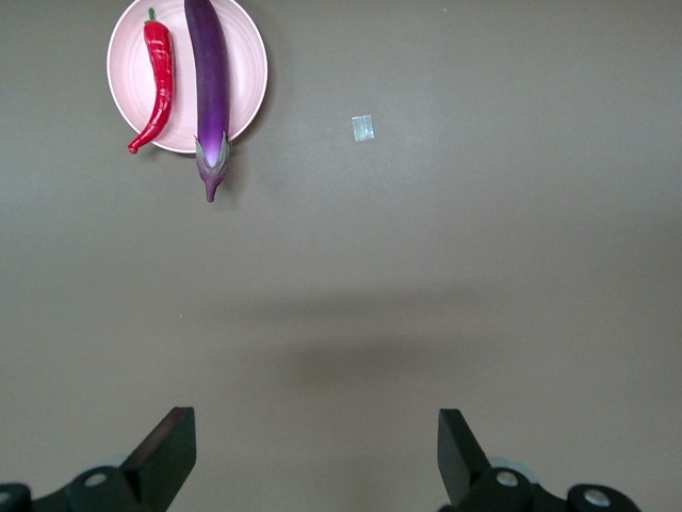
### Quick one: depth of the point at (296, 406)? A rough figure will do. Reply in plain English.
58 cm or so.

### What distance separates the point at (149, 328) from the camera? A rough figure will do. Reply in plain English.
Somewhere near 57 cm.

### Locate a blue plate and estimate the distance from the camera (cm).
I can't spot any blue plate.

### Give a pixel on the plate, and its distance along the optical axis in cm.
(246, 65), 51 cm

